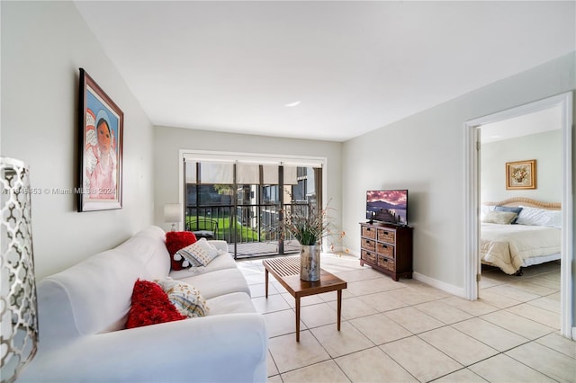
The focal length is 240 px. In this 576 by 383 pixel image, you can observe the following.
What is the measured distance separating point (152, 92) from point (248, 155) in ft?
6.58

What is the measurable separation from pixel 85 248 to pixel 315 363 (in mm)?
1810

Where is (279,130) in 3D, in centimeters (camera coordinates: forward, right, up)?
(427, -15, 109)

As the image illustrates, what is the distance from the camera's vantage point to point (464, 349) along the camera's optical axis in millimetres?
1936

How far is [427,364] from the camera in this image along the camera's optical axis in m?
1.77

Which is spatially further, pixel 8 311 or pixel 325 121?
pixel 325 121

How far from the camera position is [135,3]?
146 cm

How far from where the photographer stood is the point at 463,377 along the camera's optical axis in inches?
64.8

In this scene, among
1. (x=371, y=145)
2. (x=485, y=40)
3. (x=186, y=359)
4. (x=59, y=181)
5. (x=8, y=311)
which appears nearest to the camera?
(x=8, y=311)

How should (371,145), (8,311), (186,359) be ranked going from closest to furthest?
(8,311)
(186,359)
(371,145)

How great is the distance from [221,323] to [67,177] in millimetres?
1229

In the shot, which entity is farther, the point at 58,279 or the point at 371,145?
the point at 371,145

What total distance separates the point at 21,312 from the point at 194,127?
402 centimetres

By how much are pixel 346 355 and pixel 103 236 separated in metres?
2.13

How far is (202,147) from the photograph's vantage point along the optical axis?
4234 mm

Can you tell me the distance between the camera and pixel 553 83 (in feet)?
6.93

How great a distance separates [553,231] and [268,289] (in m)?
4.68

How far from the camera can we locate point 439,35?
1769mm

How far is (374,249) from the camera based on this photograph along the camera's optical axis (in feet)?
12.5

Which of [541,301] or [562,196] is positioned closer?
[562,196]

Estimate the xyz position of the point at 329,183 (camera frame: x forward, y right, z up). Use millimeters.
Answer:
(5133, 900, 165)

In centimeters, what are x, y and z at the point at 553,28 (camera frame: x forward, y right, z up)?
(172, 191, 118)

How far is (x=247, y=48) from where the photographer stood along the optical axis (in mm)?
1914
